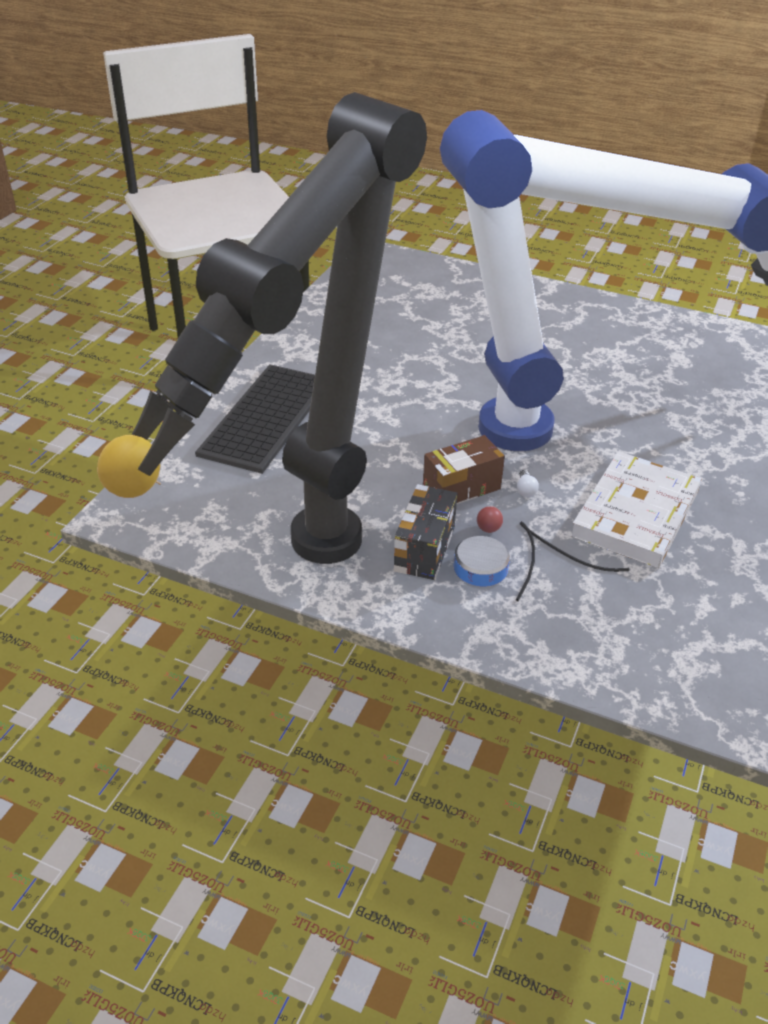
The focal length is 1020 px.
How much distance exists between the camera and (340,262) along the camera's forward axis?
1.345m

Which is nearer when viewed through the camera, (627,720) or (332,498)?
(627,720)

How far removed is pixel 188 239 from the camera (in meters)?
2.768

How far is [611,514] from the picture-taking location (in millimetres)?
1648

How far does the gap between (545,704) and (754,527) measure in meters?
0.524

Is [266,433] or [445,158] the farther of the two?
[266,433]

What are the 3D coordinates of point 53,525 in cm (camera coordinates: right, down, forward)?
(-83.5, 3.4, 257.4)

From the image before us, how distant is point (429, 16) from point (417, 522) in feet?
9.948

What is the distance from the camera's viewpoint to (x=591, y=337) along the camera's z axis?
211.3cm

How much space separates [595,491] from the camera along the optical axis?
169.1 centimetres

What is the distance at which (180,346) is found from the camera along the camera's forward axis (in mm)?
1181

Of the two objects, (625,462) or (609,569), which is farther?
(625,462)

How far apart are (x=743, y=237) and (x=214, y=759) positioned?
1.380 meters

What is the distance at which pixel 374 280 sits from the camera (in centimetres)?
136.3

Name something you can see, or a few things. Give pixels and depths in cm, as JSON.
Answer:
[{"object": "keyboard", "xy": [261, 420], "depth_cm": 184.8}]

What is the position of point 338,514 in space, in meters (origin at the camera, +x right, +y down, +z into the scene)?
(-0.070, 0.004, 1.560)

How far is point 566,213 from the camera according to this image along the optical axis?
13.085ft

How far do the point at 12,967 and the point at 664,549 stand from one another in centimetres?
129.5
